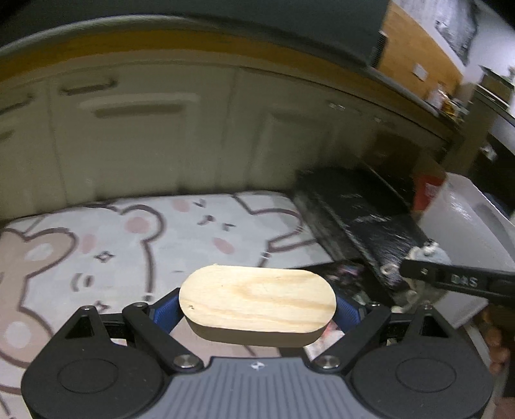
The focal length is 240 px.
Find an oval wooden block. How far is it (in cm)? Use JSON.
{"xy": [257, 305], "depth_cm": 12.6}
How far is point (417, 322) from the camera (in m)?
0.075
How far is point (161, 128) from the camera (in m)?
0.387
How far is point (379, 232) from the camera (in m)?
0.451
